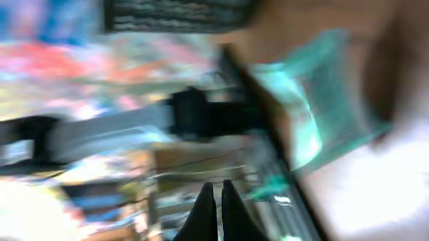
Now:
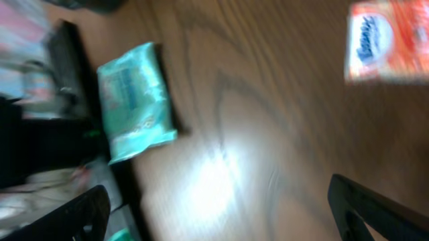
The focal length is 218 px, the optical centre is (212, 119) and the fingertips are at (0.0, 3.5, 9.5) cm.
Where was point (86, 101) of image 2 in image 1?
[247, 90]
